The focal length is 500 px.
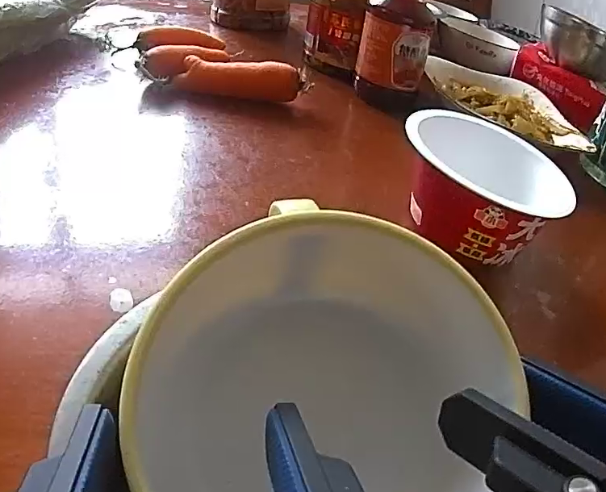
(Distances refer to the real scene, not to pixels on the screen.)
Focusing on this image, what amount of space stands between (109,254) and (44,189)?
72 mm

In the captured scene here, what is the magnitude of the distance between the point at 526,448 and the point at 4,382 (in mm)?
180

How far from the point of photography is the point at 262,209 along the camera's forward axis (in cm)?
27.9

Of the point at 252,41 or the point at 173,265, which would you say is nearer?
the point at 173,265

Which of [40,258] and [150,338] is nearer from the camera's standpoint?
[150,338]

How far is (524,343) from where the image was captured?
0.240 m

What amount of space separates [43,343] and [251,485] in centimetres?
11.0

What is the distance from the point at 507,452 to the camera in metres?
0.105

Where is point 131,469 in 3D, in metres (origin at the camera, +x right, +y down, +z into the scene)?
(-0.037, 0.051, 0.099)

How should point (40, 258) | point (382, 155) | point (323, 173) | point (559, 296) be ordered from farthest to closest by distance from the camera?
point (382, 155) > point (323, 173) > point (559, 296) > point (40, 258)

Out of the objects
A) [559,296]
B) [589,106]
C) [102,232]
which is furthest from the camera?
[589,106]

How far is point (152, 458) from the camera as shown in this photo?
10.9cm

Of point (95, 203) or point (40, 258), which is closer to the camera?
point (40, 258)

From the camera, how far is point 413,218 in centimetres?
29.9

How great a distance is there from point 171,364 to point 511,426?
89 mm

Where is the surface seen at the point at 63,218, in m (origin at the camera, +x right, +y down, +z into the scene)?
(-0.126, -0.017, 0.242)

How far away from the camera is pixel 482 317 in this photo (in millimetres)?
147

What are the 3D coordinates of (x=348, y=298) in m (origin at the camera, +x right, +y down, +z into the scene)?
(0.014, 0.016, 0.155)

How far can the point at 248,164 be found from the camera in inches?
12.34

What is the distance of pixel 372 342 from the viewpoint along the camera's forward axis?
0.513ft

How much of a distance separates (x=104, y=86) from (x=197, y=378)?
1.094ft

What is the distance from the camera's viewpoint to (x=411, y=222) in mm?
301

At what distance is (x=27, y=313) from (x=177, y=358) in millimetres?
108
